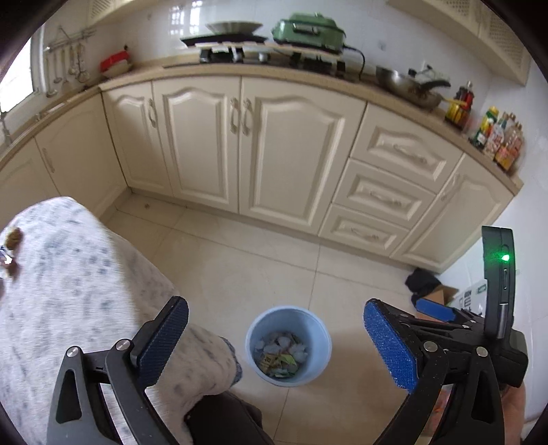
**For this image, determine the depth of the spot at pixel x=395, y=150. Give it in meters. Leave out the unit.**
0.60

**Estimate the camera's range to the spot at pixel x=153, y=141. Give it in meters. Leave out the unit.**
0.83

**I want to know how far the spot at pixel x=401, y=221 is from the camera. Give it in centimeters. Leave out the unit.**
81

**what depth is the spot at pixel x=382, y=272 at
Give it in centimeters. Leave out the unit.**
108

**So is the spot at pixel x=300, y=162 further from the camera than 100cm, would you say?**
no

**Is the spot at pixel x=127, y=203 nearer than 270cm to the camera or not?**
yes

